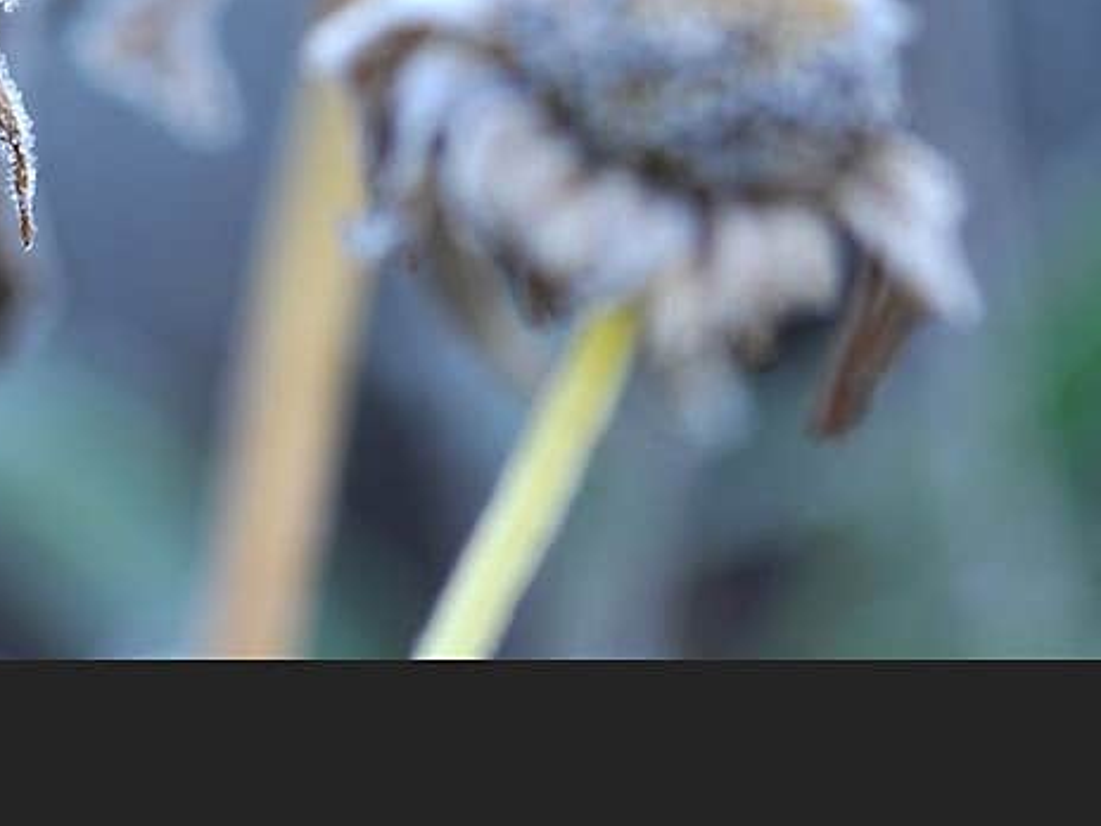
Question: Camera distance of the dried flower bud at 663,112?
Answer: 10.2 inches

